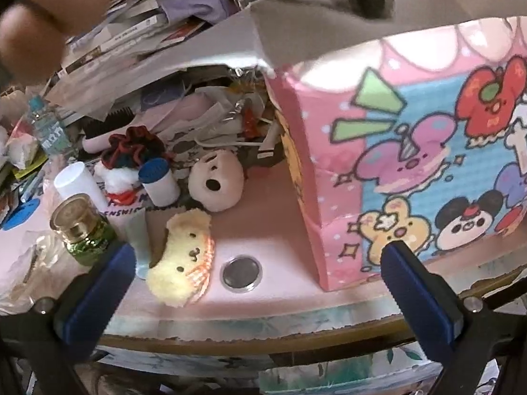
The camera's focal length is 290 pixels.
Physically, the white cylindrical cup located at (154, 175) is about 4.4 centimetres in length.
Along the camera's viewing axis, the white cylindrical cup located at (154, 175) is 23.6 centimetres out.
